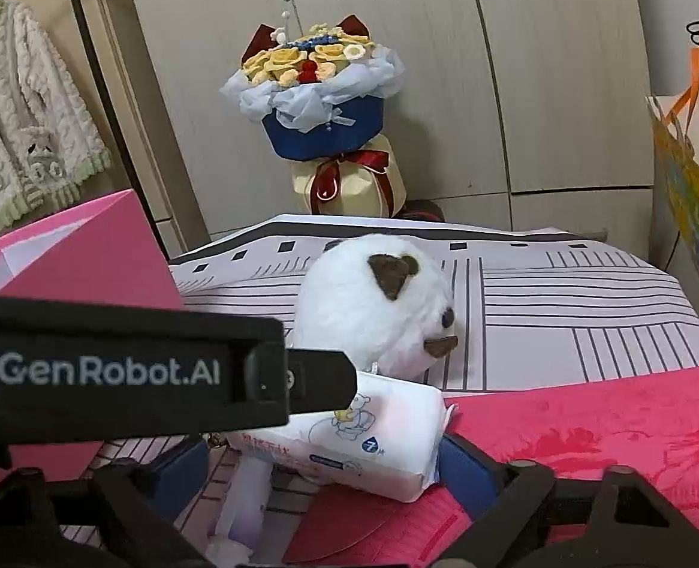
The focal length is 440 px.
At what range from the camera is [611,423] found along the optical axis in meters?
0.131

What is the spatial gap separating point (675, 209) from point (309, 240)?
576 millimetres

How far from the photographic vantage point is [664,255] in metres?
0.844

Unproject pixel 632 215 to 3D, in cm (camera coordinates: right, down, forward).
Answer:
(63.8, -17.3, 85.7)

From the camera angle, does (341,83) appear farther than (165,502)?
Yes

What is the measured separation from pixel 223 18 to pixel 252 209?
0.452m

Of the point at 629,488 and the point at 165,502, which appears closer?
the point at 629,488

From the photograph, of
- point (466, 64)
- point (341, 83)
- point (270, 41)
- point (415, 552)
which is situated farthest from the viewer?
point (466, 64)

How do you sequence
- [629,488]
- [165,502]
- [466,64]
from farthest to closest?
[466,64]
[165,502]
[629,488]

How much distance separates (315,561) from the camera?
0.474ft

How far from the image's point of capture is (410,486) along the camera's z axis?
140 millimetres

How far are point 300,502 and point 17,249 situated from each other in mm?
347

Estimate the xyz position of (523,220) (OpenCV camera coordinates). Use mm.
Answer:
(379, -146, 922)

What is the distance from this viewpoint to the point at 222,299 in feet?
1.165

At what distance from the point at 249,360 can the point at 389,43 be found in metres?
0.877

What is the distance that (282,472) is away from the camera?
0.187m

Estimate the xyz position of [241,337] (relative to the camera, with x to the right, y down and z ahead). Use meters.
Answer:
(-0.017, 0.008, 0.071)

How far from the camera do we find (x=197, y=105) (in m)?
0.909

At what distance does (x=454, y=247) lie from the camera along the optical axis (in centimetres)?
38.5

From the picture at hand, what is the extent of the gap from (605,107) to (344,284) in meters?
0.867

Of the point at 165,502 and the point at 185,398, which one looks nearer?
the point at 185,398

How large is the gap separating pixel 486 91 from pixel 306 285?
772mm

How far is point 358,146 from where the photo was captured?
0.691m
